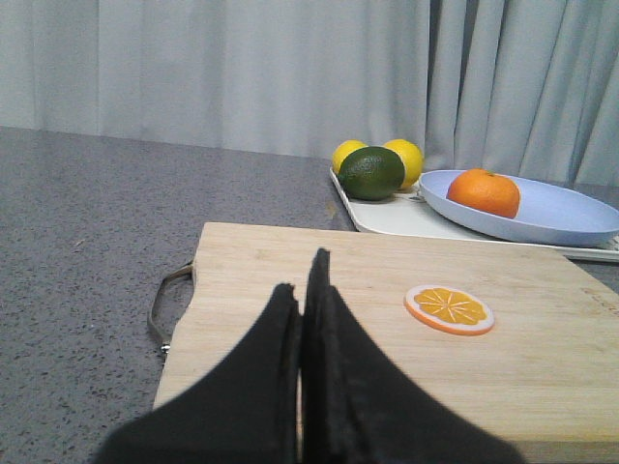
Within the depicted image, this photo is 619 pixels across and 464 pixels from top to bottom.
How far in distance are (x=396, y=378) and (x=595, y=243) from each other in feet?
1.61

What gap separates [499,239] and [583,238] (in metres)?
0.08

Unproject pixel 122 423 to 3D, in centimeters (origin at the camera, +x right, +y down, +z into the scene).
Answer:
(-8.3, 9.5, 21.2)

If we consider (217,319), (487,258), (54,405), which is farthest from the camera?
(487,258)

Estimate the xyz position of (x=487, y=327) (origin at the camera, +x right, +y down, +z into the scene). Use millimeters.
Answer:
(111, 73, 298)

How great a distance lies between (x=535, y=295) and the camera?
1.177 feet

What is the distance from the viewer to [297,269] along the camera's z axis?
0.35 m

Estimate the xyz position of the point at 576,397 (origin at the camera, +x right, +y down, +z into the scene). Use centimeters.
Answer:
(13.8, 9.7, 24.8)

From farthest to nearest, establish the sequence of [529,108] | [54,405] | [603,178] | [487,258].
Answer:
1. [603,178]
2. [529,108]
3. [487,258]
4. [54,405]

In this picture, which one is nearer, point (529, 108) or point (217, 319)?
point (217, 319)

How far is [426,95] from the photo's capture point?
773 mm

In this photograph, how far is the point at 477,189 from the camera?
50.1cm

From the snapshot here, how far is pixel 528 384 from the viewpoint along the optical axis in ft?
0.83

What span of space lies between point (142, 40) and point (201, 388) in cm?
71.2

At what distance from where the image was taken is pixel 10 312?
0.28 meters

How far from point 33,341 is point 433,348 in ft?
0.72

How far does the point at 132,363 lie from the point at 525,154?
2.559 ft

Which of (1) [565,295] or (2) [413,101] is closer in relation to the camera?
(1) [565,295]

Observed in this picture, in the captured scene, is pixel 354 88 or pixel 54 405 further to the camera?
pixel 354 88

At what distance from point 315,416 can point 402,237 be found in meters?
0.36

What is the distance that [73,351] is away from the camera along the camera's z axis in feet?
0.83

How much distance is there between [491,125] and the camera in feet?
2.69

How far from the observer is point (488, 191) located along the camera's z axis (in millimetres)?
496
